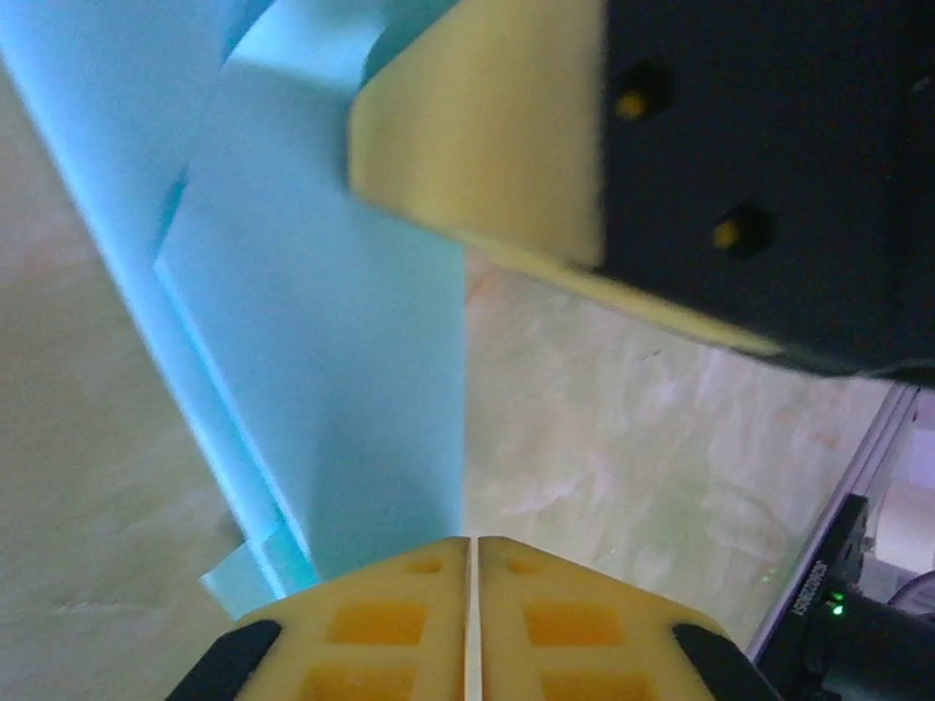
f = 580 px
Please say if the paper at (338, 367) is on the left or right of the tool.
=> Easy: left.
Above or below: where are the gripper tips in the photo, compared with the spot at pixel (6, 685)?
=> The gripper tips appear above the spot at pixel (6, 685) in the photo.
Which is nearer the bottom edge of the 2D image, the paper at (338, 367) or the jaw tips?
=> The jaw tips are closer to the bottom edge than the paper at (338, 367).
